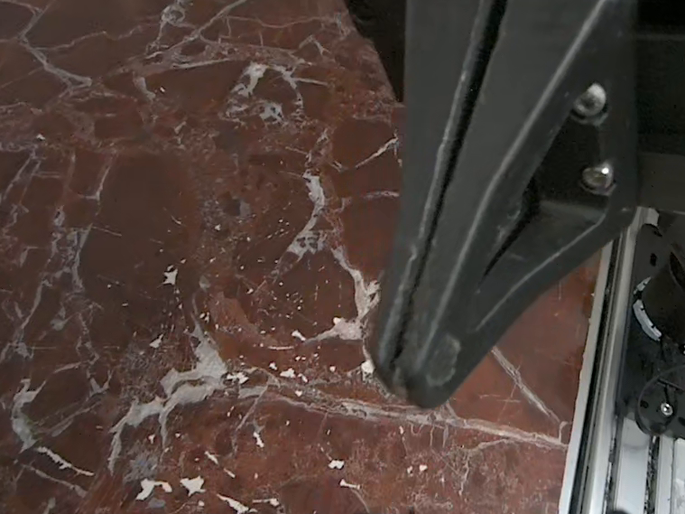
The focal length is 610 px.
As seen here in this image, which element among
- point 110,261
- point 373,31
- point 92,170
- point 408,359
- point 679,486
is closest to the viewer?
point 408,359

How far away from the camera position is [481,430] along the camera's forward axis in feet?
1.402

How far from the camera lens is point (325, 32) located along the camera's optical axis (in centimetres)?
68.0

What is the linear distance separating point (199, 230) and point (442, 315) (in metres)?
0.421

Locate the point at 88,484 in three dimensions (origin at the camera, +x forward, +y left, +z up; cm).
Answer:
(39.8, 13.4, -11.7)

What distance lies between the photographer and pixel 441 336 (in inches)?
4.14

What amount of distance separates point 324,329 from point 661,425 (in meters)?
0.261

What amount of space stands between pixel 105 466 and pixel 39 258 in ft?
0.501

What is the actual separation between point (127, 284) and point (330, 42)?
33.2 centimetres

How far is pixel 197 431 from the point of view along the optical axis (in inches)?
16.47

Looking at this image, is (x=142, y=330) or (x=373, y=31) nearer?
(x=373, y=31)

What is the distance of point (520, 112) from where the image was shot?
4.11 inches

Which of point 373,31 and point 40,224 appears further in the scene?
point 40,224

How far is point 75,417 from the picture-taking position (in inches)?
16.51

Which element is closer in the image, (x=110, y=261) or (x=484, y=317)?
(x=484, y=317)

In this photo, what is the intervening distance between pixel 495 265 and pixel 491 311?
1.5 centimetres

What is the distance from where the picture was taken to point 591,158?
0.124 meters

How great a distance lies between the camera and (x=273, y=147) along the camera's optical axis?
0.567m

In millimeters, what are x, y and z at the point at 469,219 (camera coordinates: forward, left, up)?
(105, -23, 6)

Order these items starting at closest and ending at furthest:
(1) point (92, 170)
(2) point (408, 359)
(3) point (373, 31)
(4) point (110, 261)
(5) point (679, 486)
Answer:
(2) point (408, 359), (3) point (373, 31), (5) point (679, 486), (4) point (110, 261), (1) point (92, 170)

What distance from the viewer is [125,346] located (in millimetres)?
448

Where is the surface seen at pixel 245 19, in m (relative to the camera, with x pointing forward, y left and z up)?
(0.675, 0.097, 0.239)

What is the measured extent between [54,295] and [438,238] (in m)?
0.411
